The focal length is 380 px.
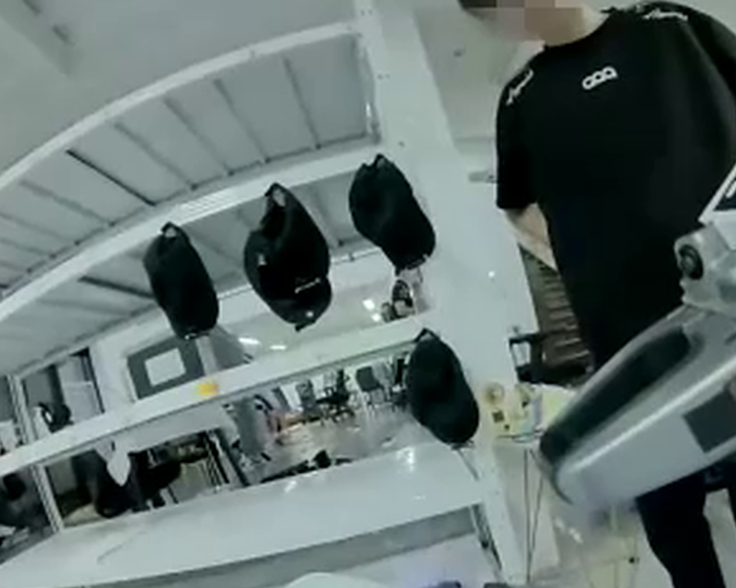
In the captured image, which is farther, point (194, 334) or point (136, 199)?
point (136, 199)

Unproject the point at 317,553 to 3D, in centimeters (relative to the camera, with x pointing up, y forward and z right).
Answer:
(-104.6, 137.1, -26.2)

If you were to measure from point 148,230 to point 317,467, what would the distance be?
198.0 cm

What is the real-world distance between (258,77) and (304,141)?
41.0cm

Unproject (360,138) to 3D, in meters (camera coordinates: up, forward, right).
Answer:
(0.632, 1.612, -0.045)

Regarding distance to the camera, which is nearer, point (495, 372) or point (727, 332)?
point (727, 332)

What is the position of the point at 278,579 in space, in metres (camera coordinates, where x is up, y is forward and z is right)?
(-1.168, 1.363, -0.447)

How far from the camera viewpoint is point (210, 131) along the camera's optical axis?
52.59 inches

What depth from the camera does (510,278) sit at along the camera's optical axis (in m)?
3.243

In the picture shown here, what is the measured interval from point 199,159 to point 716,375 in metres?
1.647

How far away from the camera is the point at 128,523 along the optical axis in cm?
129.2

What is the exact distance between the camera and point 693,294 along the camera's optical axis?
0.495 ft

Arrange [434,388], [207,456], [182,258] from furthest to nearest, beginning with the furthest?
[207,456] → [182,258] → [434,388]

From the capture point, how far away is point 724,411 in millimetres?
95

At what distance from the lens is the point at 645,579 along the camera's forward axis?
0.811m

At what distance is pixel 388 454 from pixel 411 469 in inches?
10.79

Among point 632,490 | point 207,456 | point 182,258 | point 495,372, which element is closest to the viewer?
point 632,490

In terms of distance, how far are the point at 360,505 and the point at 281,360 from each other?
1.386 ft

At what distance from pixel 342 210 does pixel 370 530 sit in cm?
88.3

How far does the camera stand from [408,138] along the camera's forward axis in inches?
37.48

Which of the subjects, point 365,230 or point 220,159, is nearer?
point 365,230

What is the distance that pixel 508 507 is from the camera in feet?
2.537

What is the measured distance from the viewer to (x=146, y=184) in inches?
58.79
